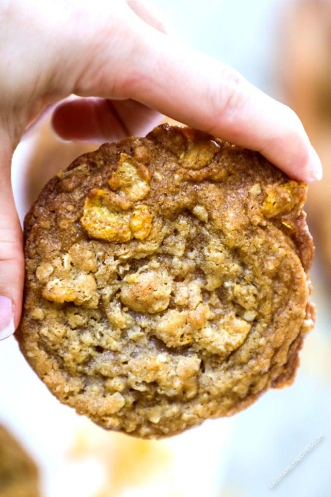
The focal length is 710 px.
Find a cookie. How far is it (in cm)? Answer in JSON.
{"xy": [165, 281], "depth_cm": 18.5}
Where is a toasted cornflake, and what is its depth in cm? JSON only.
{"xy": [114, 220], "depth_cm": 18.1}
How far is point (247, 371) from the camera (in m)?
0.188
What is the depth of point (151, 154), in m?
0.183
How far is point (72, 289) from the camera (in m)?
0.182
